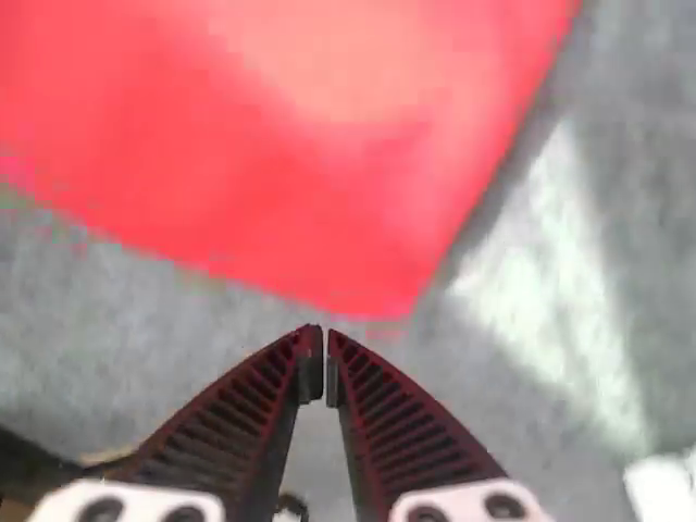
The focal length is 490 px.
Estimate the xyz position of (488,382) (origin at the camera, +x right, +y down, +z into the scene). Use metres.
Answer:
(0.054, 0.050, 0.203)

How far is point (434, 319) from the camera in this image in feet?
0.624

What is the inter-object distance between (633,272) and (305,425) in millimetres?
146

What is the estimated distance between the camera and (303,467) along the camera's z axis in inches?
8.96

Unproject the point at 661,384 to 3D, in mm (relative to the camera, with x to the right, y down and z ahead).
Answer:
(124, 50, 202)

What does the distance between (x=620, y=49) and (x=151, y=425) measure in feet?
0.753

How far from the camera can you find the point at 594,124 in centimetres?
15.7

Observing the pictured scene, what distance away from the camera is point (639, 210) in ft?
0.556

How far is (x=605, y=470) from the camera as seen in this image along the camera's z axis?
22.4 cm

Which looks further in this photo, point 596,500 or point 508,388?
point 596,500

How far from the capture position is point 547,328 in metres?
0.191

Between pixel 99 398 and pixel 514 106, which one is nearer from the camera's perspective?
pixel 514 106

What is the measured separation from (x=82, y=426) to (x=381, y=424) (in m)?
0.182

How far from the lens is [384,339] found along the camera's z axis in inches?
7.67

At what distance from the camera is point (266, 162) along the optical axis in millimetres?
164

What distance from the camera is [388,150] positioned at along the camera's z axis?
0.161 meters

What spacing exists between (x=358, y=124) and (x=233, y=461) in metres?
0.110

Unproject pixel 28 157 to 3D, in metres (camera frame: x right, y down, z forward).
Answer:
(-0.110, -0.035, 0.164)

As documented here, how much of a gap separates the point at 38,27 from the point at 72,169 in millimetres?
44

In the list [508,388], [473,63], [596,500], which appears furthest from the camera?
[596,500]

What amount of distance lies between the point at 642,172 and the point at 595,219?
2.1 centimetres

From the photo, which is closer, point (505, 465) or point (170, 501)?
point (170, 501)

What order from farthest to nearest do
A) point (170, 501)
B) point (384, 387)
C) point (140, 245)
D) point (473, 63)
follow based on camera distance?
point (140, 245)
point (473, 63)
point (384, 387)
point (170, 501)
